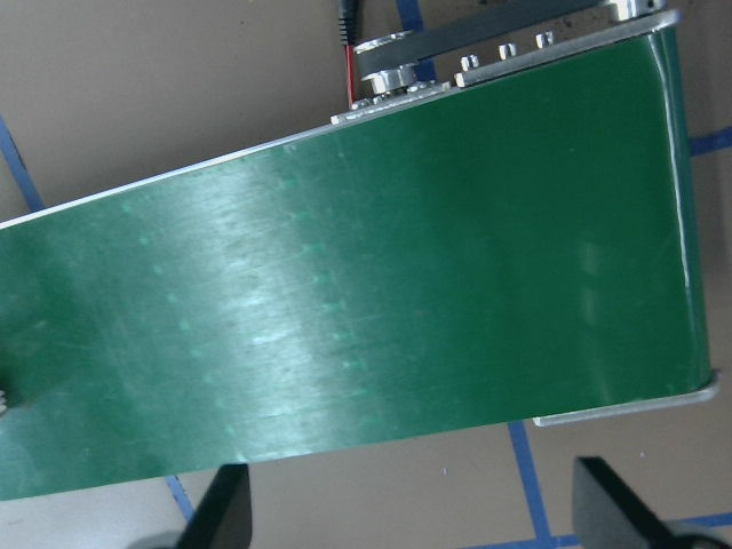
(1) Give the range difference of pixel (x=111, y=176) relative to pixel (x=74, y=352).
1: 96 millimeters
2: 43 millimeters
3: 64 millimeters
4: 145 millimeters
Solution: 2
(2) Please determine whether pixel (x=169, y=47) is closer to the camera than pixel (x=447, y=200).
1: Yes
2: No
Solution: 2
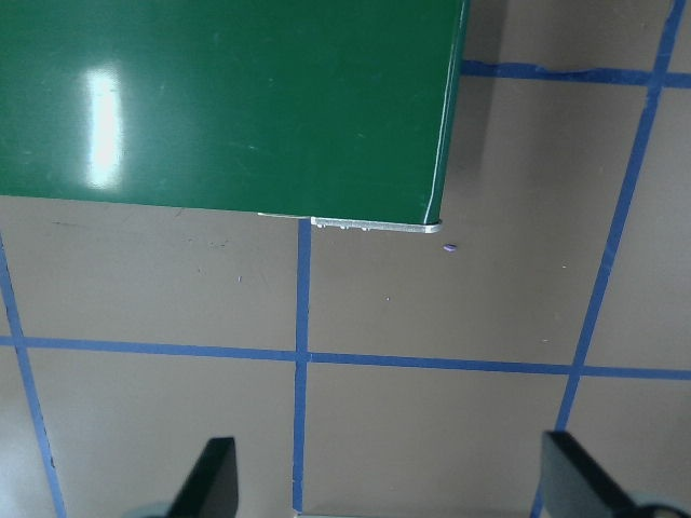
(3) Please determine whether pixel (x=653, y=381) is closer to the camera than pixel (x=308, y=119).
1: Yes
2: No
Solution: 2
